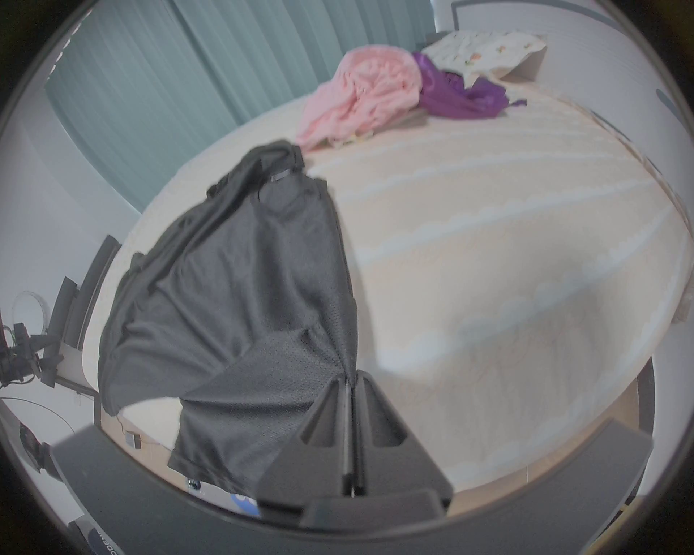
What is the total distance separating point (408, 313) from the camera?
0.363ft

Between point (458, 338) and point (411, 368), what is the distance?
32mm

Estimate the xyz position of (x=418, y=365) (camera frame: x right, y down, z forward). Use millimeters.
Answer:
(40, 48, 95)

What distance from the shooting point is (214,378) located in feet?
0.36

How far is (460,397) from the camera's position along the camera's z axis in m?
0.08

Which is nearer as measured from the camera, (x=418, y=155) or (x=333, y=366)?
(x=333, y=366)

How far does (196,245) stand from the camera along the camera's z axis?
0.20 metres

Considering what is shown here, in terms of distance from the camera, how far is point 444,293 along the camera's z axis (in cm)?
11.0

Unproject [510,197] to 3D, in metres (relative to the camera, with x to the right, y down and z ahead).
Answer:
(0.150, -0.073, 0.127)

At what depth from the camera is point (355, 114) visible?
0.22m

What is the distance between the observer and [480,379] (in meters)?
0.08

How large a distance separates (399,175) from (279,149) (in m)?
0.17

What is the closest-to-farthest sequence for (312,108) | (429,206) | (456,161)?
1. (429,206)
2. (456,161)
3. (312,108)

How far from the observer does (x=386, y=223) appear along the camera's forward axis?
15.0 cm

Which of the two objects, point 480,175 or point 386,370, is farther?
point 480,175

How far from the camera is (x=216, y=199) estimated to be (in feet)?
0.73

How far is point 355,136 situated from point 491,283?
0.26 metres

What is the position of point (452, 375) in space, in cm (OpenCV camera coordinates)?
(5.8, 5.3, 8.7)

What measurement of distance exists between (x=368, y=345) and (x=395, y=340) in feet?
0.06

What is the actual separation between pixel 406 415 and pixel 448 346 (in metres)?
0.04

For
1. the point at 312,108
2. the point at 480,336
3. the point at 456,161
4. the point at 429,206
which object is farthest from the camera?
the point at 312,108

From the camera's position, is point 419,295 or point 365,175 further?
point 365,175

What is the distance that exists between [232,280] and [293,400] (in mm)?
115
